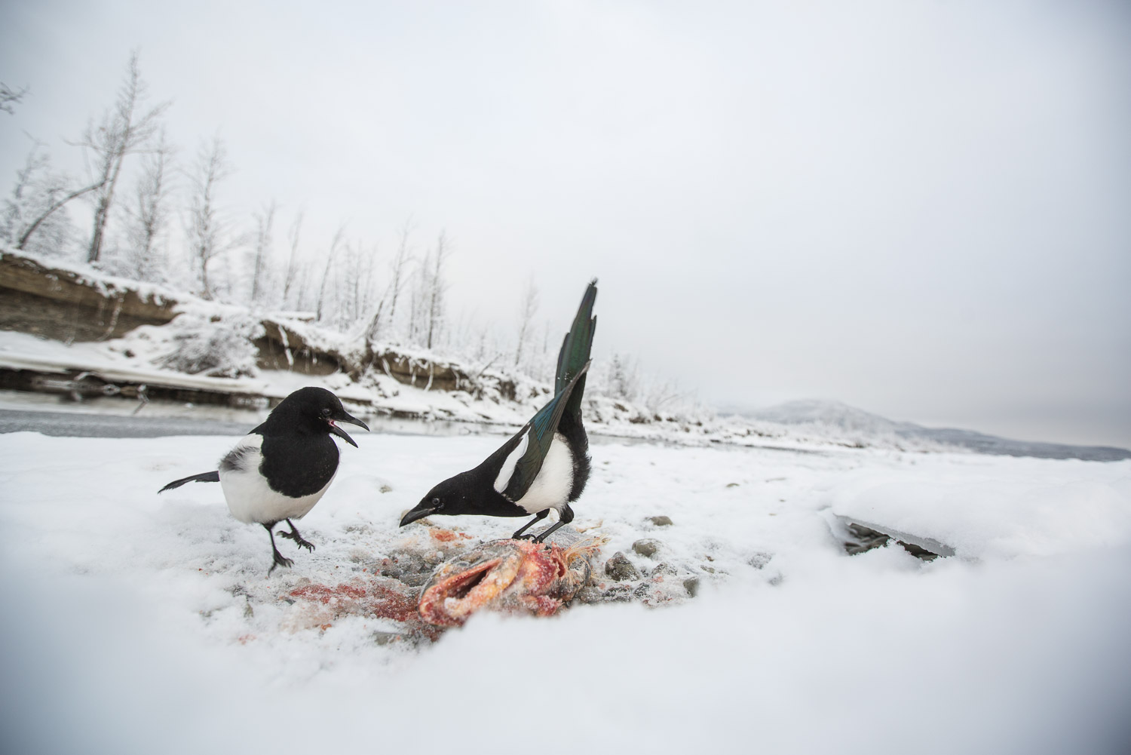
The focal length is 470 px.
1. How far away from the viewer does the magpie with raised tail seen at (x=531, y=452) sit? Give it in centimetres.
I'd say 55.6 centimetres.
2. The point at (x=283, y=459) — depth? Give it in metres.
About 0.508 metres from the camera.
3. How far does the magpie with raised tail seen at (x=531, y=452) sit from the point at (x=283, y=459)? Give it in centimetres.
~26.7 centimetres
